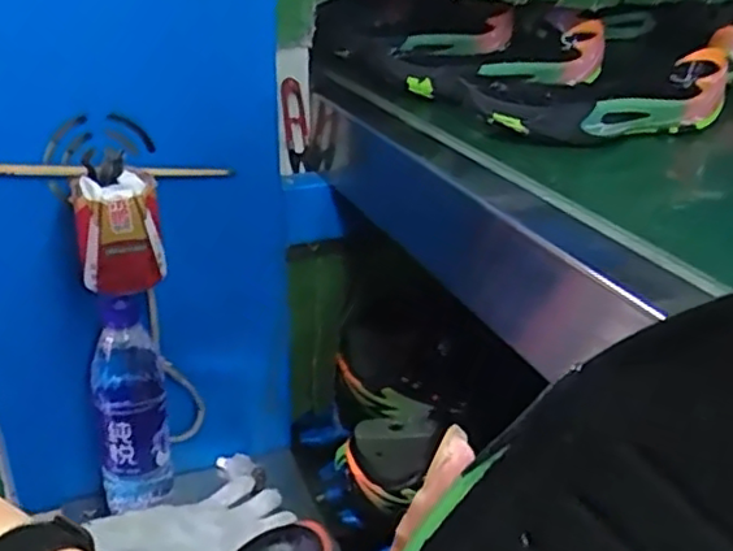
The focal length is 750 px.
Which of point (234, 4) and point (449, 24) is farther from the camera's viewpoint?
point (449, 24)

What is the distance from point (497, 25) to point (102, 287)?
0.55 m

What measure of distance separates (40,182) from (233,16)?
22.8 centimetres

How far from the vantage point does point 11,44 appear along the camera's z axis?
0.80 m

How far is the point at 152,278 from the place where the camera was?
0.62 metres

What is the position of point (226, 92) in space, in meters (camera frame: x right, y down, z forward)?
(-0.133, -0.174, 0.716)

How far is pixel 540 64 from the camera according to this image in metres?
0.72

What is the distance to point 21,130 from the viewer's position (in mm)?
810

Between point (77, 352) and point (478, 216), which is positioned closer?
point (478, 216)

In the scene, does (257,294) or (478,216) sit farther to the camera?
(257,294)

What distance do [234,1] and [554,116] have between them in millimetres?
314

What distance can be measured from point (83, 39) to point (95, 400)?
37.4cm

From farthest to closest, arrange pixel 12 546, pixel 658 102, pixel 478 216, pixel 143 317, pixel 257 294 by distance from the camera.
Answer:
pixel 257 294
pixel 143 317
pixel 658 102
pixel 478 216
pixel 12 546

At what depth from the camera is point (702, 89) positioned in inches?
23.61

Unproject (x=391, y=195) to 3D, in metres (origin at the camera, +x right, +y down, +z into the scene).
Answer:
(0.020, -0.062, 0.584)

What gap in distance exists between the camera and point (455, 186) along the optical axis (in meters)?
0.48

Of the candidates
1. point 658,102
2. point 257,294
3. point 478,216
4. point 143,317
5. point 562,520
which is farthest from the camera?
point 257,294

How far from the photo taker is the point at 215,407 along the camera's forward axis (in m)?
0.79

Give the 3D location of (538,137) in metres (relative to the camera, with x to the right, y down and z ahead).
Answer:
(0.131, -0.105, 0.570)

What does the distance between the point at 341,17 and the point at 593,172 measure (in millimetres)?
311

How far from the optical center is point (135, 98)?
0.77m

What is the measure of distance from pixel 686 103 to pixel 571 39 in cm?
20.0

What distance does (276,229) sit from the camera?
0.74 m
